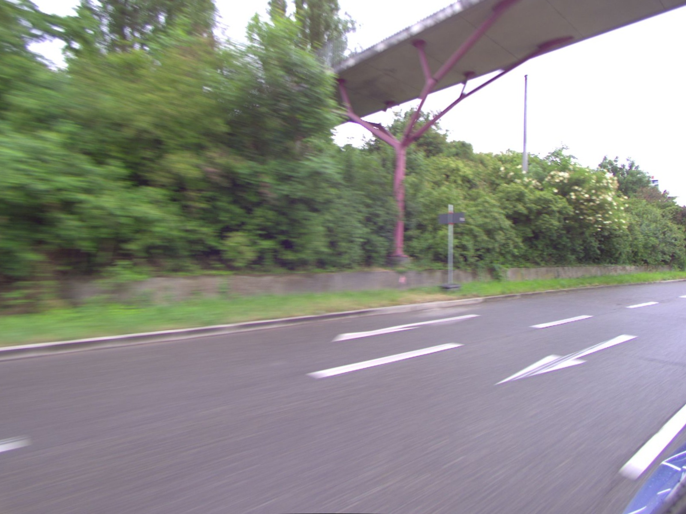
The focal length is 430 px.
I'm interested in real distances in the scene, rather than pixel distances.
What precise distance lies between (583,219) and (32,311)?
22751 millimetres

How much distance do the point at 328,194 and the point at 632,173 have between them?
45913mm

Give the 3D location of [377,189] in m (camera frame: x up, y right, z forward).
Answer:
(2.72, 1.43, 17.82)

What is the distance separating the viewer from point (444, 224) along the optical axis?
55.5ft

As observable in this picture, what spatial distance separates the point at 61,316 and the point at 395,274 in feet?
32.5

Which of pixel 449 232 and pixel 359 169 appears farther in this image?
pixel 359 169

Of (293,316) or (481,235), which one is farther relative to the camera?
(481,235)

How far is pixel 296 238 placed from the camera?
39.6 feet

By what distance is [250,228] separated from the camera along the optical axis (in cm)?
1140

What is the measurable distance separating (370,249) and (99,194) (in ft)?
28.3

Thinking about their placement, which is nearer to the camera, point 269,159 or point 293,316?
point 293,316

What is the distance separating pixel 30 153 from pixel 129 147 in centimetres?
251

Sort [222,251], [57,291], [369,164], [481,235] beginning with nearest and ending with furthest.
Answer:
1. [57,291]
2. [222,251]
3. [369,164]
4. [481,235]

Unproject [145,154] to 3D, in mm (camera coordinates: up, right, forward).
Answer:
(2311, -4613, 9810)

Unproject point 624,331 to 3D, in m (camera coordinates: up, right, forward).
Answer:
(-1.43, 5.61, 8.63)

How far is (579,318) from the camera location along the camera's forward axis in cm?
1049

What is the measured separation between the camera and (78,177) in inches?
331

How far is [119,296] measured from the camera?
8990 millimetres

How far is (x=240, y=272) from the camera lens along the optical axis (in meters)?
11.0

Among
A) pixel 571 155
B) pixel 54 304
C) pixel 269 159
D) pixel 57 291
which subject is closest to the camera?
pixel 54 304

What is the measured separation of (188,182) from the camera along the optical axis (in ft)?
34.3

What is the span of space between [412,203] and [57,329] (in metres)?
11.9

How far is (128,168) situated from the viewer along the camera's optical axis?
10.5m
